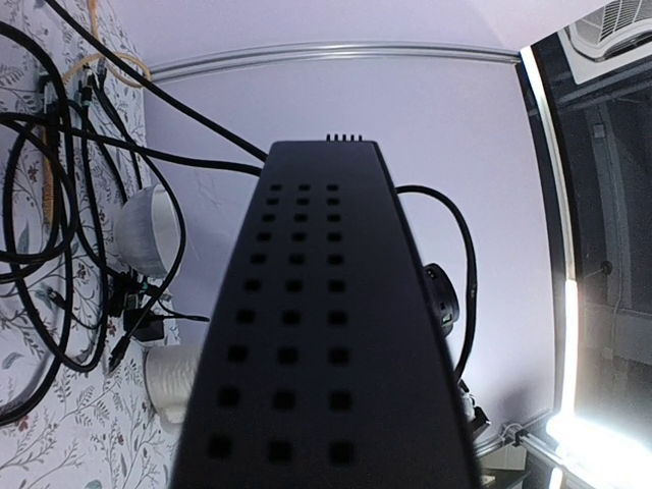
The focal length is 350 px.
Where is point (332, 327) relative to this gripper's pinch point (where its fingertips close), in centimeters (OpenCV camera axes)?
(0.1, -4.0, -4.6)

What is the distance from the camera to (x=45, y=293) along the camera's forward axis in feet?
0.671

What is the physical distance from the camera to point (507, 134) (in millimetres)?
787

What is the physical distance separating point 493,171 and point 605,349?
2107mm

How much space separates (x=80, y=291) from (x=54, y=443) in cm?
14.4

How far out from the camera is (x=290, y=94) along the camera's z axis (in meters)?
0.679

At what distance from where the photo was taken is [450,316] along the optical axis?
0.853 feet

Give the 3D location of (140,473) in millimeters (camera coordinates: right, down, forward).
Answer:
(-187, 238, 266)

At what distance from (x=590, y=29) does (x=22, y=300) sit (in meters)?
2.336

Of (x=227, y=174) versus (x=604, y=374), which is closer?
(x=227, y=174)

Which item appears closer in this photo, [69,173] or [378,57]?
[69,173]

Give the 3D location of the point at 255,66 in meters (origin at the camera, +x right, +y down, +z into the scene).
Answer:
(-0.143, -0.366, 0.664)

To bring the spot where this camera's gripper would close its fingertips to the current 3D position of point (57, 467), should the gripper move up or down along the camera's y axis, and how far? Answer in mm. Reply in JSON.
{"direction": "down", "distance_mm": 103}

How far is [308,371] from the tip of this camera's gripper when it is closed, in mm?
64

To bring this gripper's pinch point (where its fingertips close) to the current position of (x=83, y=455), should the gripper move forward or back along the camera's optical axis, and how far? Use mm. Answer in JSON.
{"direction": "forward", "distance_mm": 94}

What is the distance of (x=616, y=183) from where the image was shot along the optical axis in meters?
1.669

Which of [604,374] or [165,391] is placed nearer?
[165,391]

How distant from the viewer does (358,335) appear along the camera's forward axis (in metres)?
0.046

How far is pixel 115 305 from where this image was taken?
316mm

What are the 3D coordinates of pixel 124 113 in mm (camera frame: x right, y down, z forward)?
(-302, -192, 448)

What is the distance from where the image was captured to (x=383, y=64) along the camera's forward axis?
2.353 ft

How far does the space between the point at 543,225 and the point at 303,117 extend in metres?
0.689

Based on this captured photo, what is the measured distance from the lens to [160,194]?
39.2 centimetres

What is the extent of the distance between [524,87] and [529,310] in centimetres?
185.9

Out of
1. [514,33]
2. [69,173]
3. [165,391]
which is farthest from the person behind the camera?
[514,33]

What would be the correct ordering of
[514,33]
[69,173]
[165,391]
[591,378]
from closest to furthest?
1. [69,173]
2. [165,391]
3. [514,33]
4. [591,378]

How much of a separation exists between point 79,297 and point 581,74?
2341mm
